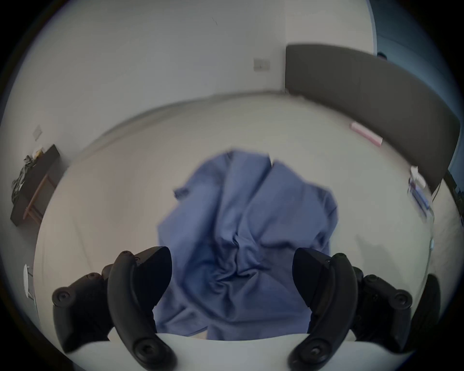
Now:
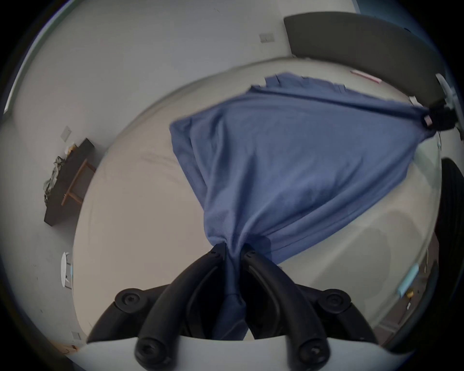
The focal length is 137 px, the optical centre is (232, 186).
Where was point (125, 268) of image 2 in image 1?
out of view
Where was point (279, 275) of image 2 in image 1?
on the gripper
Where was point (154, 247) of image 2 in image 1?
out of view
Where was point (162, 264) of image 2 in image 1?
out of view
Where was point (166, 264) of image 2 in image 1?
out of view
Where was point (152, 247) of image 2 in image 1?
out of view
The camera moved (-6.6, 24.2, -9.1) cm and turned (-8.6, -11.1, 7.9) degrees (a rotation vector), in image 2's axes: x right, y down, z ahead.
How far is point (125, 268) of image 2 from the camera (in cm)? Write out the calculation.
Same point in image 1: out of view, so can't triangulate
Estimated depth ~ 17.4 cm
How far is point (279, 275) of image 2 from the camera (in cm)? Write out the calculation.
Same point in image 1: it moves with the camera, so can't triangulate
Estimated depth ~ 6.2 cm
